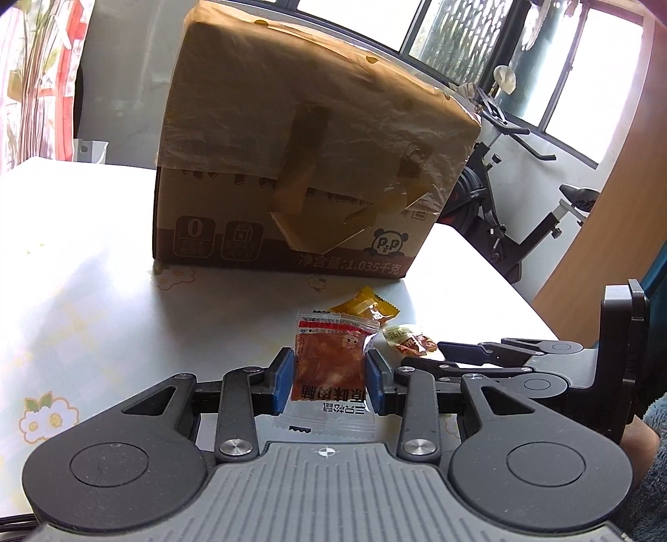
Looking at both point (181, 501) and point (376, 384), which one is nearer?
point (181, 501)

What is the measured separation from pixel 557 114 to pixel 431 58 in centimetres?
87.4

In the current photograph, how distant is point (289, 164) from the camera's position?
23.8 centimetres

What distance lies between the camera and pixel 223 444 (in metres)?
0.062

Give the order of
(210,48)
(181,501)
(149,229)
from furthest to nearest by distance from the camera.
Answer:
(149,229), (210,48), (181,501)

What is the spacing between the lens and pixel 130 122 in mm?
1059

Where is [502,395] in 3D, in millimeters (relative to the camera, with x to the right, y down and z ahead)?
(54, 35, 81)

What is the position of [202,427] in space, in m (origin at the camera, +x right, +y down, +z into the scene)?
(-0.074, 0.085, 0.159)

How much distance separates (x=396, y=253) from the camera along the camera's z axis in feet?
1.160

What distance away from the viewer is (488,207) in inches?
56.08

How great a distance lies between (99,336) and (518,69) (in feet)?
8.268

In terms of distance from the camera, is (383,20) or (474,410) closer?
(474,410)

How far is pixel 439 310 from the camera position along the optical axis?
0.362m

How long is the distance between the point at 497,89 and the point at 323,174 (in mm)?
2195

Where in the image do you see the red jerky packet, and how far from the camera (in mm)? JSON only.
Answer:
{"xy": [329, 363], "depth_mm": 141}

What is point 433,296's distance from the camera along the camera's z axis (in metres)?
0.385

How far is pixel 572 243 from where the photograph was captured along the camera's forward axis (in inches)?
31.93

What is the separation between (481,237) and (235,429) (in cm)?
163.7
